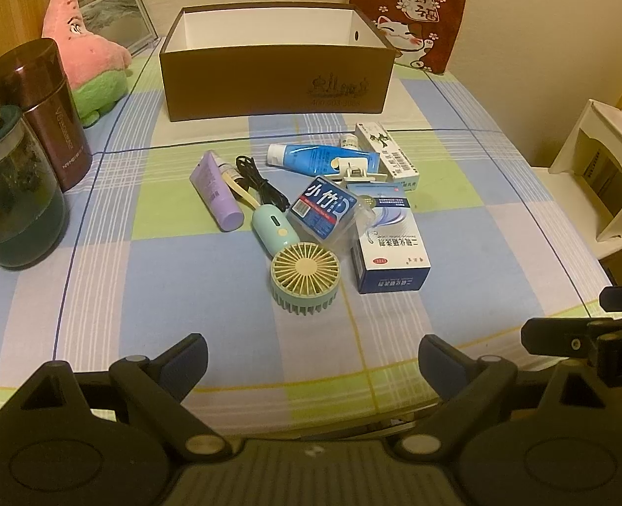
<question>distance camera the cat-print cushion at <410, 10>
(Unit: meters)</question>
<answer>0.600 meters.</answer>
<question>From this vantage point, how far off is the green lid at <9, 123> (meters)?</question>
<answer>0.252 meters.</answer>
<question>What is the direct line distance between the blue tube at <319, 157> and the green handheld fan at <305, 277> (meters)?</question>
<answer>0.190 meters.</answer>
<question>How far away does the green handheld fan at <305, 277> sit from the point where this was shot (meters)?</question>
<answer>0.327 meters.</answer>
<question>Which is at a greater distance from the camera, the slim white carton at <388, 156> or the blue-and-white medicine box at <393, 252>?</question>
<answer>The slim white carton.</answer>
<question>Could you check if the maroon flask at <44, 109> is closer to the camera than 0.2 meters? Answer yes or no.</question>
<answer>No.</answer>
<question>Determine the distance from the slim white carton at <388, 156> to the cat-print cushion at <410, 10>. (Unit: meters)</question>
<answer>0.394 meters.</answer>
